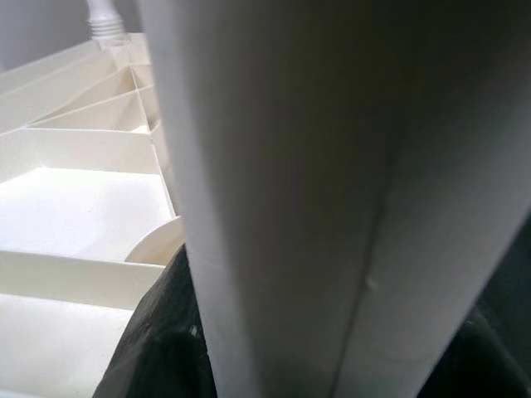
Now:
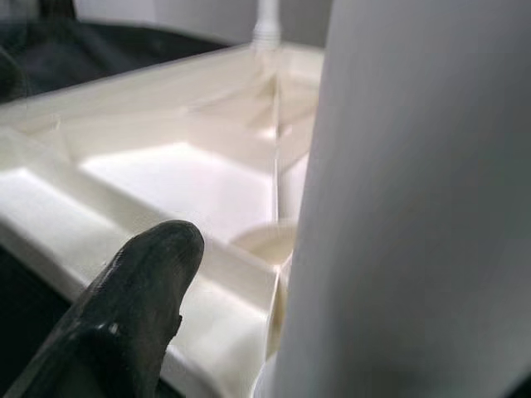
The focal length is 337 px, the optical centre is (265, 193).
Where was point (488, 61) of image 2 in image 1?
out of view
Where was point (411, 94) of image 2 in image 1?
out of view
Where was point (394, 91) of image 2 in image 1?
out of view
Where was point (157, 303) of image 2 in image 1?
on the gripper
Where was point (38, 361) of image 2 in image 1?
on the gripper
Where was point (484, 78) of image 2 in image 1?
out of view
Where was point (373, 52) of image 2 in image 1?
out of view
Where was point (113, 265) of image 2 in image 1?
on the gripper
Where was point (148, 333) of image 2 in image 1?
on the gripper
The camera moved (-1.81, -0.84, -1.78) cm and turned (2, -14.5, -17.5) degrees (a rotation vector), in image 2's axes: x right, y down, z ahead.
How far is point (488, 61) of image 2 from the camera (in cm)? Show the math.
Same point in image 1: out of view, so can't triangulate
Depth ≈ 4.1 cm
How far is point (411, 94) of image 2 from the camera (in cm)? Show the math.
Same point in image 1: out of view, so can't triangulate
Depth ≈ 4.4 cm
